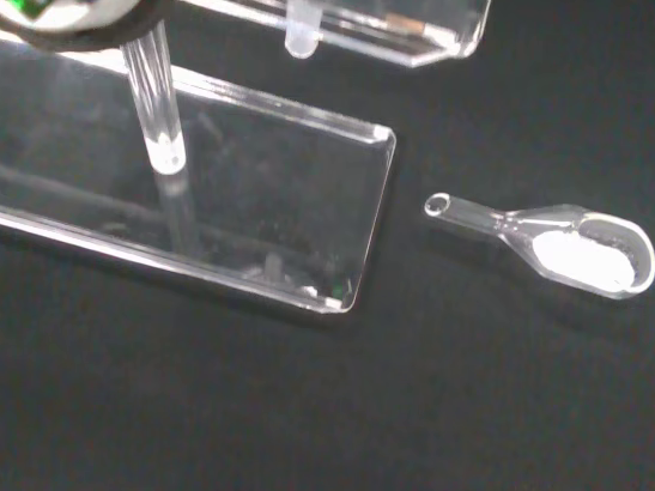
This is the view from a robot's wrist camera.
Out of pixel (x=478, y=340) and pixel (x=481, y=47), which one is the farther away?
Pixel (x=481, y=47).
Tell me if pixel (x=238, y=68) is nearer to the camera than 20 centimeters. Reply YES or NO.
NO.
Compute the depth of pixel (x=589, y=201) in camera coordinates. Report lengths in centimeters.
About 35.5 centimeters.
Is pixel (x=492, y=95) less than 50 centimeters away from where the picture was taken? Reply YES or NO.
YES.
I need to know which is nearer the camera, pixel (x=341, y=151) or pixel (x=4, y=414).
Pixel (x=4, y=414).
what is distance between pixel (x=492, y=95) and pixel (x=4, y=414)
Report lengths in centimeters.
About 26.7 centimeters.
